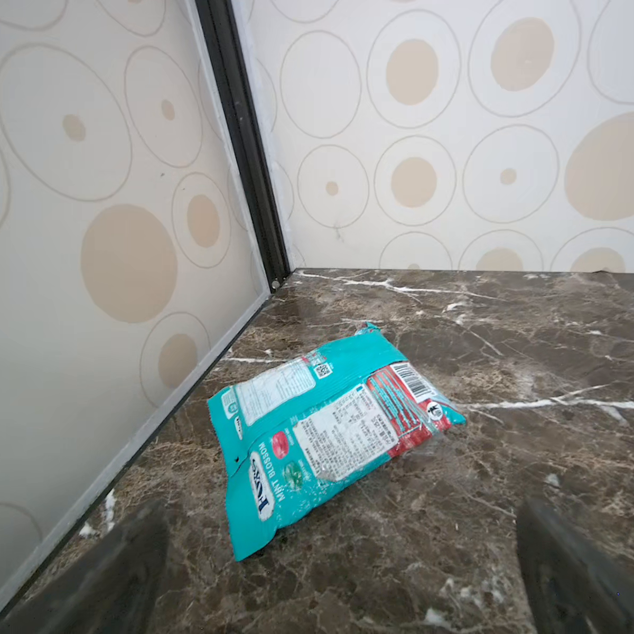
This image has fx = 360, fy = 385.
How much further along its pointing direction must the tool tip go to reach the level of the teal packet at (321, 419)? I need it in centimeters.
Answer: 13.1 centimeters
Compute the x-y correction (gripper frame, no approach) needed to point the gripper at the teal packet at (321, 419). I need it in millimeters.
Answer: left: 16 millimeters and down: 86 millimeters
